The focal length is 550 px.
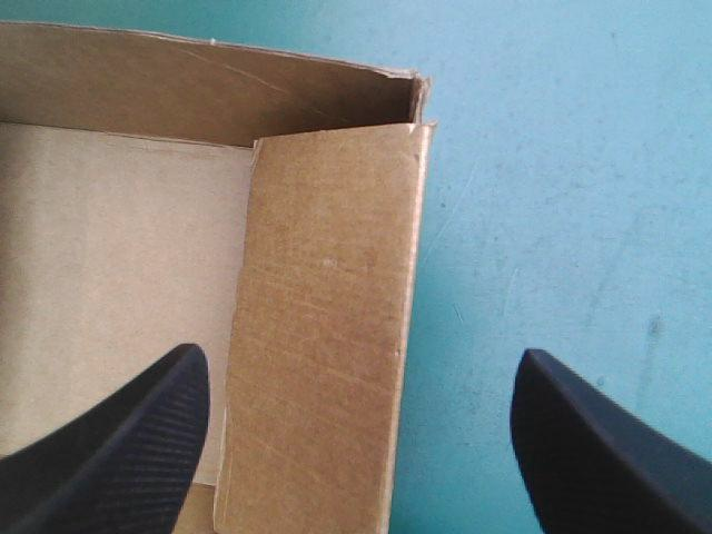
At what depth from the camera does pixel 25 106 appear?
0.841 feet

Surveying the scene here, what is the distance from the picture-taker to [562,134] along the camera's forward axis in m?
0.277

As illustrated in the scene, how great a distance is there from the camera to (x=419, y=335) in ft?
0.924

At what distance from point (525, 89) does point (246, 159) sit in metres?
0.146

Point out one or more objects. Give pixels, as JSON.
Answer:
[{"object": "box", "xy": [322, 255]}]

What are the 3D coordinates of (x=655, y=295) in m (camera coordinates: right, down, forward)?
(0.148, 0.027, 0.273)

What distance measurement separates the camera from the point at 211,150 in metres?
0.287

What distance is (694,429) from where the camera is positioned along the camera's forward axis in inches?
10.68

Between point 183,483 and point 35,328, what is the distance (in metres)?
0.227

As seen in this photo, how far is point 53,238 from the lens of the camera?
0.291 meters

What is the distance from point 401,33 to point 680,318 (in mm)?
198

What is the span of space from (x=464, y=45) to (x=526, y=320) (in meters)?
0.143

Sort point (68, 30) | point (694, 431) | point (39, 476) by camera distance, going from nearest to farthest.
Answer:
point (39, 476) → point (68, 30) → point (694, 431)

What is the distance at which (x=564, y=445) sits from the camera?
0.096 m

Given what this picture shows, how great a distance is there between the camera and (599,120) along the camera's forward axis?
275 mm

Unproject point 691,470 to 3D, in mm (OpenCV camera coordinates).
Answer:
(46, 31, 76)

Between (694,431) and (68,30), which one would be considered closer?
(68,30)

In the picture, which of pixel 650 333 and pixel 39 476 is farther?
pixel 650 333
